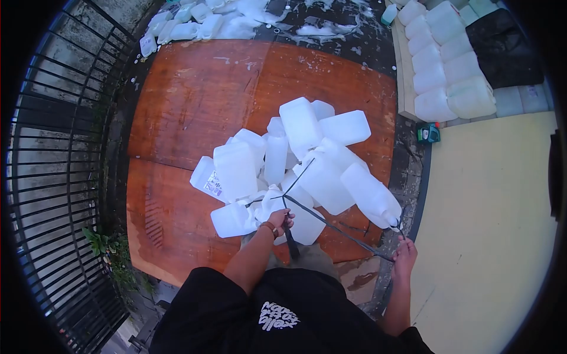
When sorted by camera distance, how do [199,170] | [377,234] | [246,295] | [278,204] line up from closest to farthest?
1. [246,295]
2. [278,204]
3. [199,170]
4. [377,234]

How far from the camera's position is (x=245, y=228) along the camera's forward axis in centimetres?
87.4

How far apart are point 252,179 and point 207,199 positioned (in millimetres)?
692

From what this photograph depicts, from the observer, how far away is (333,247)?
4.741 feet

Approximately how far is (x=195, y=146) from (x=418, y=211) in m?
2.153

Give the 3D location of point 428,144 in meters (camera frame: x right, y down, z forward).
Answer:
(1.464, -0.329, 1.424)

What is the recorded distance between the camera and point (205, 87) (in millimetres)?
1270

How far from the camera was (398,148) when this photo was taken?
56.41 inches

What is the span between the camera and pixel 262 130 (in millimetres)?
1306

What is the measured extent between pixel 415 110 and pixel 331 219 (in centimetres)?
128.4

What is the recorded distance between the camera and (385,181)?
4.704 feet

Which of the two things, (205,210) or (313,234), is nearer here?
(313,234)

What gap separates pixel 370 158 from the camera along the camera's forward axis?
140.3cm

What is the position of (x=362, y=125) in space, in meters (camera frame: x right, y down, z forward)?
(0.418, -0.281, 0.905)

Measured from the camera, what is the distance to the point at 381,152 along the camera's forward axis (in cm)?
139.5

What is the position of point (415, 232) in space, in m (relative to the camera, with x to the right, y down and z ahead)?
(1.305, 0.569, 1.426)

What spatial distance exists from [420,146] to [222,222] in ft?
6.234

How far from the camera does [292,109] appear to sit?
910mm

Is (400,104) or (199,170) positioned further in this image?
(400,104)

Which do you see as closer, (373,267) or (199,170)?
(199,170)

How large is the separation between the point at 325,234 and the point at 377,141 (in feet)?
2.975

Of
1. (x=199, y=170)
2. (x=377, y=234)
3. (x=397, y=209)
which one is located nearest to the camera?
(x=397, y=209)

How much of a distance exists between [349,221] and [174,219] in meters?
1.522
